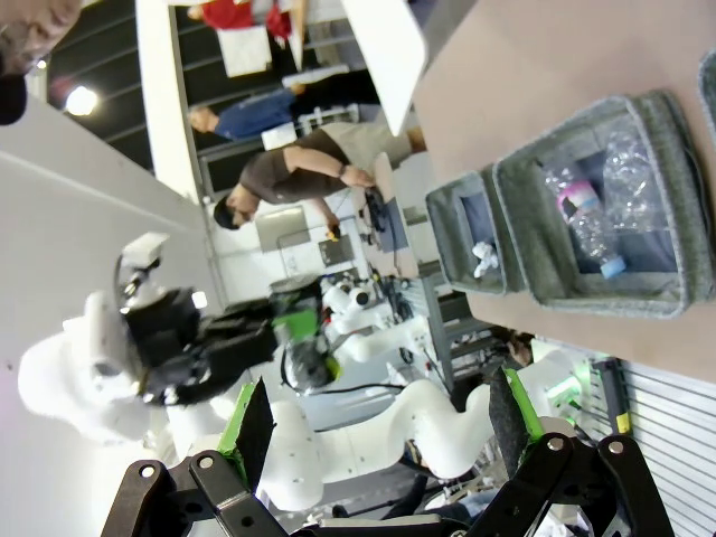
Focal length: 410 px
[request] What distance separates the spot at pixel (138, 128) from the camera in millimetres? Answer in JSON.
[reply] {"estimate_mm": 5213}
[request] Using depth, how far is the spot at pixel (138, 128) from the spot at pixel (461, 121) in millimetres? Answer in JSON.
[reply] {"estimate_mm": 5933}
[request] What's the depth to the spot at pixel (467, 92) in millimetres? Answer in JSON.
[reply] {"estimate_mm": 715}
[request] Guess how far the spot at pixel (707, 344) is from the lens. Answer in millimetres. Answer in JSON.
[reply] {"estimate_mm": 325}
[request] I'd like the distance from the camera to the spot at pixel (489, 283). Answer in millimetres. Answer in JSON.
[reply] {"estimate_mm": 797}
[request] Which is further into the scene, the spot at pixel (461, 121) or the spot at pixel (590, 332)? Answer in JSON.
[reply] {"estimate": "spot at pixel (461, 121)"}
[request] Roughly how far is the spot at pixel (489, 283) from the spot at pixel (467, 92) in the actual scene in millimetres? Answer in JSON.
[reply] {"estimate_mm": 381}
[request] I'd like the distance from the camera to the spot at pixel (612, 66). Answer in millimetres. Answer in JSON.
[reply] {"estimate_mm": 358}
